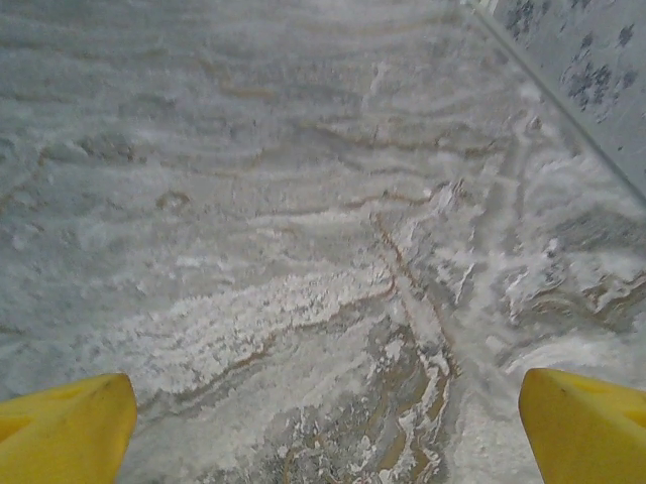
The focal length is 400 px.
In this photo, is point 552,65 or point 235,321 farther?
point 552,65

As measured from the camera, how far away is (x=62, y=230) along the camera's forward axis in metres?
0.177

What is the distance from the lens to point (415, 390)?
0.149 metres

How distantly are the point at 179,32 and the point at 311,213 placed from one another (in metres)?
0.189

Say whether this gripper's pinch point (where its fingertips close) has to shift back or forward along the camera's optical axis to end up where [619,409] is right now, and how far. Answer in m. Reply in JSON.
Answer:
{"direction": "back", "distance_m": 0.024}

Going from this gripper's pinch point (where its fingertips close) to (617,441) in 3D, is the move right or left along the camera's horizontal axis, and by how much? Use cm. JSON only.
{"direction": "right", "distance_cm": 4.7}

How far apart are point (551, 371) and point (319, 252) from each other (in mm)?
113

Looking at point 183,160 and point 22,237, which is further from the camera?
point 183,160

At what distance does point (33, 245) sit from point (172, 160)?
0.074 metres

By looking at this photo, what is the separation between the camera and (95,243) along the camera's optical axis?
17.5cm

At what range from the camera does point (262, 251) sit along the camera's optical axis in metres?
0.180

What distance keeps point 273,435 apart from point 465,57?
11.45 inches

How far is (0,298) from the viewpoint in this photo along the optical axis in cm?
15.6

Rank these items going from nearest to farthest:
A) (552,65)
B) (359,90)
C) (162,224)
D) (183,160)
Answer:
(162,224)
(183,160)
(359,90)
(552,65)

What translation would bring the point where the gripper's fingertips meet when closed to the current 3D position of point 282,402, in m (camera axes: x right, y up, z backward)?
(-0.017, -0.023, -0.049)

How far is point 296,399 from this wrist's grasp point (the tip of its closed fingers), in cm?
5.6

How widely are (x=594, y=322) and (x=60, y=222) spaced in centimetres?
24.5

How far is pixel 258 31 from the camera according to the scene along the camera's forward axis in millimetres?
293

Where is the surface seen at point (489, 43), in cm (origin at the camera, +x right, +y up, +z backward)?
(13.2, 15.9, -31.5)

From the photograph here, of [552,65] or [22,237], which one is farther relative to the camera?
[552,65]

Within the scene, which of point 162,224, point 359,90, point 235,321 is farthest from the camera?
point 359,90

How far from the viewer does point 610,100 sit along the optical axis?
272 millimetres

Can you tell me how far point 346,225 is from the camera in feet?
0.633

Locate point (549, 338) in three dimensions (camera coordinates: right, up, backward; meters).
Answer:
(0.095, -0.041, -0.166)

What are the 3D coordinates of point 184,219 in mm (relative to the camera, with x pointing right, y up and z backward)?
(-67, 11, -187)

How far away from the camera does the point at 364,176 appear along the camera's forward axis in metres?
0.214

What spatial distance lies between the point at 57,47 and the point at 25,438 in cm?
28.2
